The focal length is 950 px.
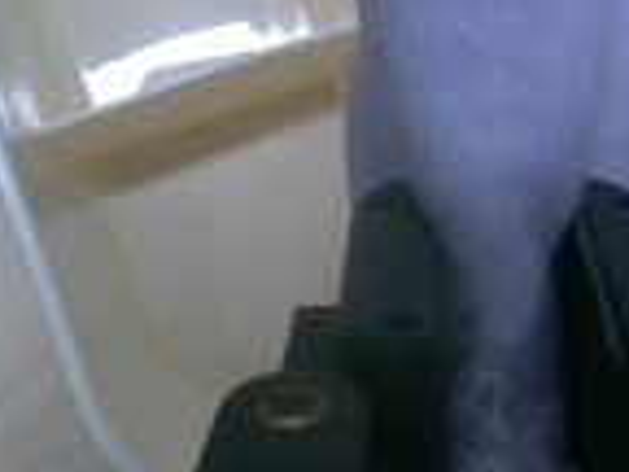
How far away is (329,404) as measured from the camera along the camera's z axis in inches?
2.77

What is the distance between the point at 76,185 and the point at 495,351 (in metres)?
0.113

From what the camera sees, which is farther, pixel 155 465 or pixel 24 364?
pixel 24 364

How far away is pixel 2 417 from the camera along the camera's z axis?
0.201 meters

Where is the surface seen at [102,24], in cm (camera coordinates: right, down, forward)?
(-4.4, -4.5, 20.4)

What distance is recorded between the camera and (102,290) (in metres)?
0.168

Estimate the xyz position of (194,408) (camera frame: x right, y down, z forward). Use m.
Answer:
(-0.022, 0.032, 0.183)

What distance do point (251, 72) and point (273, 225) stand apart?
45 mm

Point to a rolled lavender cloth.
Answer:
(530, 45)

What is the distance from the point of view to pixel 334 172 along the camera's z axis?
0.209 m

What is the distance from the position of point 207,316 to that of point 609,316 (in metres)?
0.135

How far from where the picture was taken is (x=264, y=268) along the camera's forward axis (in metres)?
0.207

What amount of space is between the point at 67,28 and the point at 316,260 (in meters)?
0.071

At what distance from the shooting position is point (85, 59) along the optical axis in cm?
20.3

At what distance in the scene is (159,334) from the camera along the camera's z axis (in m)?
0.203

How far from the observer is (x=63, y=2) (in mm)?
202
